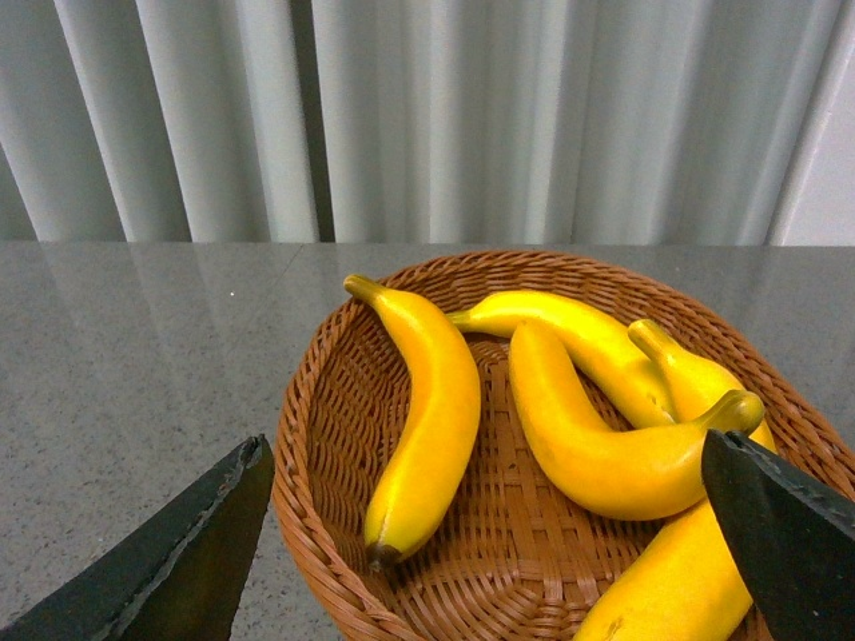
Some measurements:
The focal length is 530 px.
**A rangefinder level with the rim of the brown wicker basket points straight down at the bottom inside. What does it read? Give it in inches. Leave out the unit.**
2.3

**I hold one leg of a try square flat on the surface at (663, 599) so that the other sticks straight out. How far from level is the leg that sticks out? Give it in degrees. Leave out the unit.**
80

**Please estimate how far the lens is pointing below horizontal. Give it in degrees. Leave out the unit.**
30

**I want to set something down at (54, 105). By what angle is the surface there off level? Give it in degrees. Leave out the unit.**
87

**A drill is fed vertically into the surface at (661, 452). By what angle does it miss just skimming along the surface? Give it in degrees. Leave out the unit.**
45

